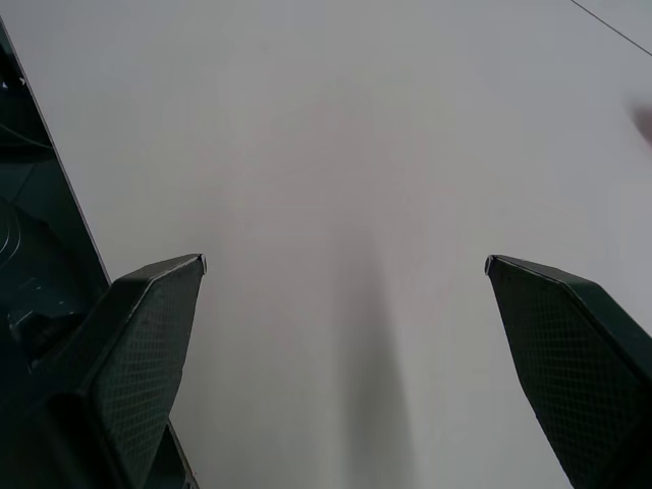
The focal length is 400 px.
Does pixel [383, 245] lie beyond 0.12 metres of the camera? yes
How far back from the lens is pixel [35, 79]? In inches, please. 8.3 inches
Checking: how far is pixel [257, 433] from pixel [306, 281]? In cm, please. 5.8 centimetres
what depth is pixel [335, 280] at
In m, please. 0.164 metres
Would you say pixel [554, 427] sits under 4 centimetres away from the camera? no
